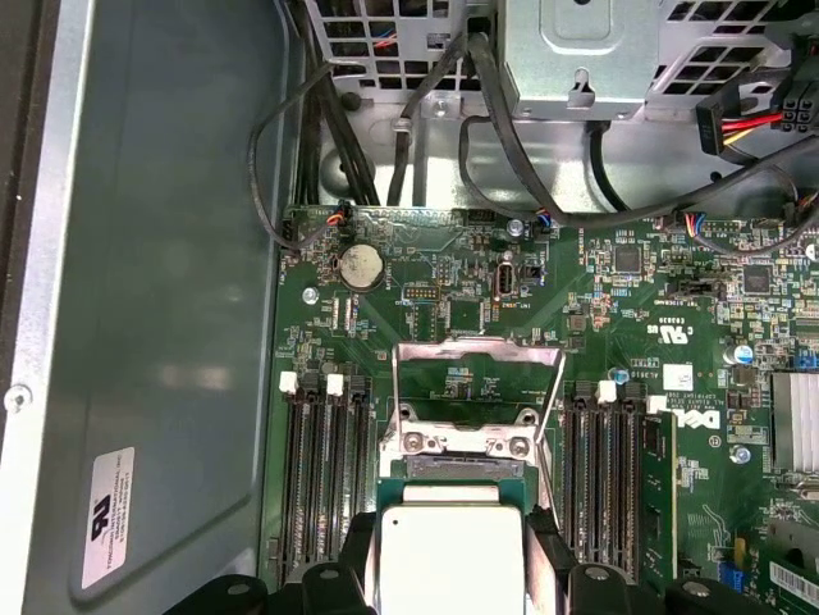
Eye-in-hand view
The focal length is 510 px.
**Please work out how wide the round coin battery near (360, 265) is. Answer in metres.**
Maybe 0.022 metres.

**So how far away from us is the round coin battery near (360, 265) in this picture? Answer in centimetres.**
The depth is 23.3 centimetres.

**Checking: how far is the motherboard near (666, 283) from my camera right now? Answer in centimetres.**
Estimated at 23.1 centimetres.

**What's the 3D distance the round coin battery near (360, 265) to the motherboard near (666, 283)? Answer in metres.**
My estimate is 0.140 metres.

